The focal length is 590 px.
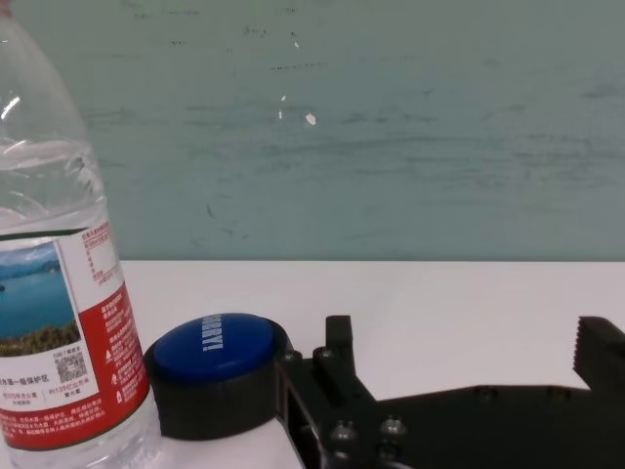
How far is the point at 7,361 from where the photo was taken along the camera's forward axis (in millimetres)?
226

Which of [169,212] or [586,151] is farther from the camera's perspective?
[169,212]

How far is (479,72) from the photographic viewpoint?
1.446 ft

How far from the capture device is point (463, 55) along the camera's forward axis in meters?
0.440

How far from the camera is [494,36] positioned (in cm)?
43.0

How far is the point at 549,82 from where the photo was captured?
1.411 ft

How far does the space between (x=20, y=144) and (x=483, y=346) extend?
27.0 centimetres

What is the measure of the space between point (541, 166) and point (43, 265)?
0.362m

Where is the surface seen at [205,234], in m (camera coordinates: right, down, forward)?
(-0.108, -0.008, 0.552)

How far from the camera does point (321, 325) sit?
1.325 ft

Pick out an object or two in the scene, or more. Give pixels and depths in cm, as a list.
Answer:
- button (217, 371): 28.9 cm
- bottle (59, 314): 22.6 cm

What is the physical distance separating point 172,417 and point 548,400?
0.222 meters

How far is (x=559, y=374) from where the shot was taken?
0.322 meters

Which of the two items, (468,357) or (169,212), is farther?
(169,212)

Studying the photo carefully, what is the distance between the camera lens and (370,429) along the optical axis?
10.3cm

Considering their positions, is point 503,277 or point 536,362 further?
point 503,277

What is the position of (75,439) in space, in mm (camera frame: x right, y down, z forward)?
(-98, 78, 238)

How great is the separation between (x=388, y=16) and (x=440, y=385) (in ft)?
0.902
